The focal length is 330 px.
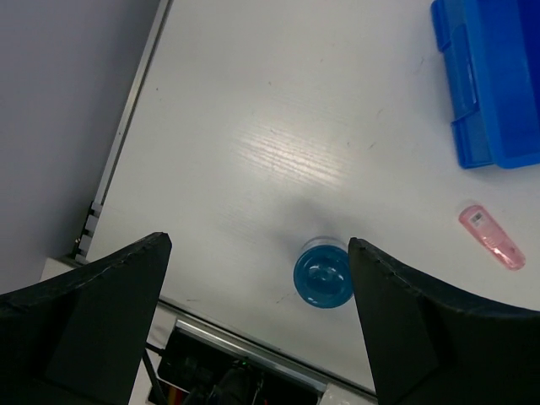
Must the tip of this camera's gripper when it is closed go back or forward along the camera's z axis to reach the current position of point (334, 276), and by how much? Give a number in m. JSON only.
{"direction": "forward", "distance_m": 0.166}

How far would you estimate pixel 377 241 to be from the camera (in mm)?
389

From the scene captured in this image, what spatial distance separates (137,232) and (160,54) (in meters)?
0.228

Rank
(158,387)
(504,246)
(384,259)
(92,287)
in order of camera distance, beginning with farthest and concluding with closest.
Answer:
(158,387), (504,246), (384,259), (92,287)

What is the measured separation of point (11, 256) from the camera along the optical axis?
380mm

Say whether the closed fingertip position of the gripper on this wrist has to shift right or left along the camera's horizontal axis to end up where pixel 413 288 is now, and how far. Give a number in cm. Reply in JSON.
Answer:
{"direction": "right", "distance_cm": 4.3}

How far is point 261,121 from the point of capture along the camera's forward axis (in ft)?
1.313

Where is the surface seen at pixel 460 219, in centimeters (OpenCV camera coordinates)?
(21.6, 1.6, 37.3)

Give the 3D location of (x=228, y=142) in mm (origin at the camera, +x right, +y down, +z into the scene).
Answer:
(-51, -78, 407)

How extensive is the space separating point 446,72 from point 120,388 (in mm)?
417

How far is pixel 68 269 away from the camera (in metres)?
0.436

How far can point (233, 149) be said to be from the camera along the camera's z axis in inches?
16.01

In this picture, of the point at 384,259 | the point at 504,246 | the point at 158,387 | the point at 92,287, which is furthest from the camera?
the point at 158,387

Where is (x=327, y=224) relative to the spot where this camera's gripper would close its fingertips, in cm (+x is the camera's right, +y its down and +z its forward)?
(7.5, 0.5, 24.6)

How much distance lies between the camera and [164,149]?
419 millimetres

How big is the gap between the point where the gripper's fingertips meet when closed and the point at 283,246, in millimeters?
258

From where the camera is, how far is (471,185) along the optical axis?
1.219 feet

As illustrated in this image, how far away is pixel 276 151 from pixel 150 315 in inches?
11.64

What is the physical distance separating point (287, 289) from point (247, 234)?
0.275 feet

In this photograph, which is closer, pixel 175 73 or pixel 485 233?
pixel 485 233

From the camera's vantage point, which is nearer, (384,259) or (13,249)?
(384,259)

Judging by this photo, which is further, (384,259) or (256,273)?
(256,273)

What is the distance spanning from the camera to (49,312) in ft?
0.231

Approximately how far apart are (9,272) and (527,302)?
0.599 meters

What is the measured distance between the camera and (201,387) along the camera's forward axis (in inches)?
14.17

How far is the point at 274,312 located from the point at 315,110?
251mm

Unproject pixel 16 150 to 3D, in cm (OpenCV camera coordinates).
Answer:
(-25.9, -5.6, 33.4)
